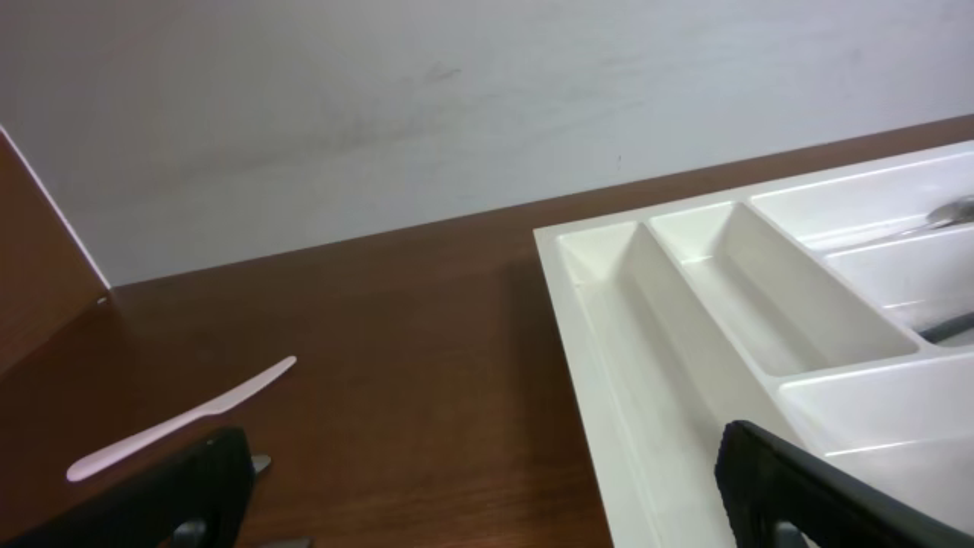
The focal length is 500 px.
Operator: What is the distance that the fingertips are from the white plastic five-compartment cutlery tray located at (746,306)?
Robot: 0.334 meters.
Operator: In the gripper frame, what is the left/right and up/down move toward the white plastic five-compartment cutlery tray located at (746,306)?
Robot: Right 0.192 meters, then down 0.111 meters.
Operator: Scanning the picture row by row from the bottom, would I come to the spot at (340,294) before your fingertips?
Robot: No.
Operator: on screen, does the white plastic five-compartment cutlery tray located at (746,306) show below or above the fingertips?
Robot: Above.
